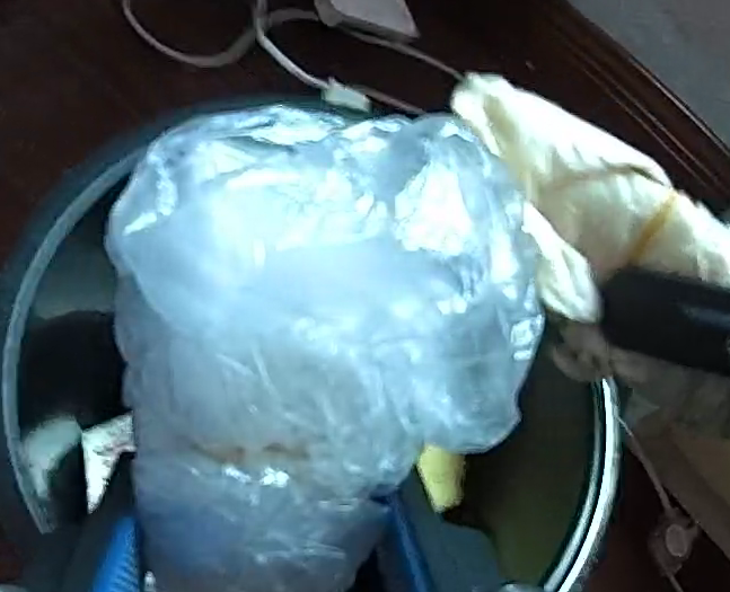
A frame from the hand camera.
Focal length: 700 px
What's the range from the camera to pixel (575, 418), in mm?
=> Its depth is about 272 mm.
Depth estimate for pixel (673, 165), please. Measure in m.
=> 0.738 m, roughly.
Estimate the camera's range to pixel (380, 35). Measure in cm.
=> I'd say 65.8 cm.
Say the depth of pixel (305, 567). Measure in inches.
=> Looks like 4.0 in.
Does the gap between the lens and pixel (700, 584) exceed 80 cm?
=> No.
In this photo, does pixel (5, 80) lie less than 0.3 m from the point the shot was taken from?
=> No.
